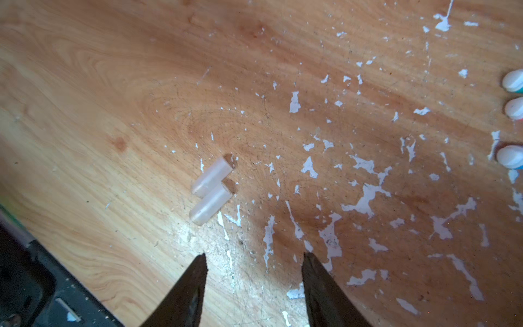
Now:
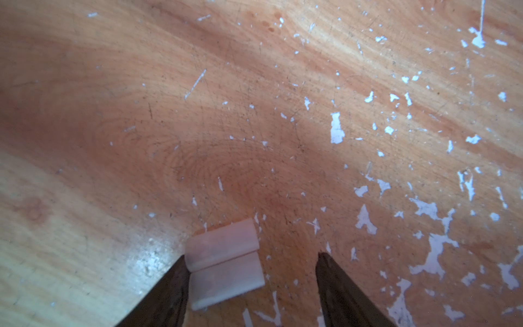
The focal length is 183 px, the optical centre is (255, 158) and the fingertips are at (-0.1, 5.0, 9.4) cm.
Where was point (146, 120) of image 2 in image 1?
[175, 98]
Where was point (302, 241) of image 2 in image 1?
[260, 176]
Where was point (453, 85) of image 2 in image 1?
[407, 66]
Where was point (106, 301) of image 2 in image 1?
[147, 194]
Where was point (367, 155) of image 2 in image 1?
[317, 121]
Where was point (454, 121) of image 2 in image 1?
[403, 96]
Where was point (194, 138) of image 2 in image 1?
[200, 108]
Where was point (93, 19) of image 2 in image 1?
[153, 42]
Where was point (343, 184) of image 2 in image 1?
[295, 141]
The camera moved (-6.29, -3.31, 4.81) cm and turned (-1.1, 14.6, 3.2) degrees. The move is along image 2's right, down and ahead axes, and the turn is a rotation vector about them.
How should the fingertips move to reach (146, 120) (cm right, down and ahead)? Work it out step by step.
Match in image 1: (175, 98)
Lens distortion: small
Corrected for the turn = (175, 98) rotated by (1.1, -14.6, -3.2) degrees = (106, 90)
Disparity in x = 106 - 146 = -40 px
Pixels from centre = 106 - 255 = -149 px
Depth = (focal length * move right - pixels from centre * move ahead) / disparity = (183 * (-6.29) - (-149) * 4.81) / (-40) = (-1151.07 - (-716.69)) / (-40) = -434.38 / (-40) = 10.9 cm
Right of the camera = (x - centre x) * depth / focal length = (146 - 255) * 10.9 / 183 = -6.5 cm
Down from the camera = (y - centre y) * depth / focal length = (120 - 158) * 10.9 / 183 = -2.3 cm
Offset = (right, down, depth) - fingertips = (-6.5, -2.3, 10.9) - (-0.1, 5.0, 9.4) = (-6.4, -7.3, 1.5) cm
Is that point where the fingertips would close? no
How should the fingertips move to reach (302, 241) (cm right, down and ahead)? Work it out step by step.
Match in image 1: (260, 176)
Lens distortion: small
Corrected for the turn = (260, 176) rotated by (1.1, -14.6, -3.2) degrees = (214, 174)
Disparity in x = 214 - 302 = -88 px
Pixels from centre = 214 - 255 = -41 px
Depth = (focal length * move right - pixels from centre * move ahead) / disparity = (183 * (-6.29) - (-41) * 4.81) / (-88) = (-1151.07 - (-197.21)) / (-88) = -953.86 / (-88) = 10.8 cm
Right of the camera ≈ 2.8 cm
Down from the camera ≈ 4.6 cm
Offset = (right, down, depth) - fingertips = (2.8, 4.6, 10.8) - (-0.1, 5.0, 9.4) = (2.9, -0.4, 1.4) cm
Is that point where the fingertips would close? maybe
